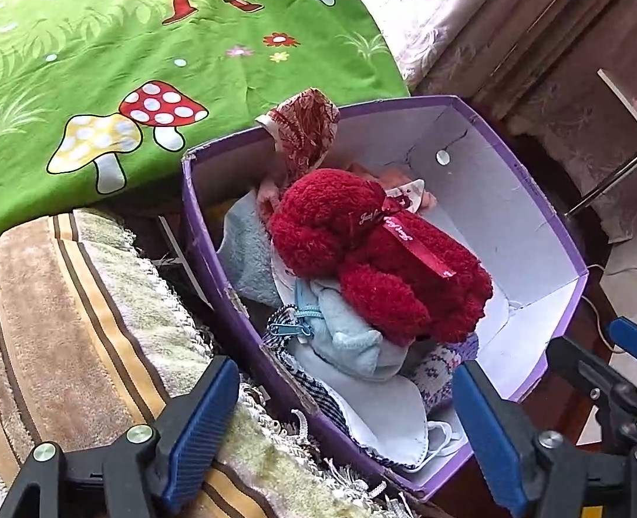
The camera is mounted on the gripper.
Query: Distance of the spot at pixel (160,189) from the lens in centimetres? Return JSON.
Result: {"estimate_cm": 21.3}
Query: Hey, which is nearer the camera, the spot at pixel (184,374) or the spot at pixel (448,105)? Return JSON.
Result: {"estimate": "spot at pixel (184,374)"}
Query: So which is further, the spot at pixel (407,201) or the spot at pixel (442,455)? Return JSON.
Result: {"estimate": "spot at pixel (407,201)"}
Query: Next, the distance between the spot at pixel (407,201) and the spot at pixel (184,374). Report lengths in centimetres. Return JSON.
Result: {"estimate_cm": 25.5}
Query: Find the depth of the spot at pixel (452,32). Report lengths in centimetres. Return JSON.
Result: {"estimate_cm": 87.3}
Query: distance from camera to the spot at pixel (444,108) in centimetres? Return JSON.
Result: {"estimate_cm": 35.7}
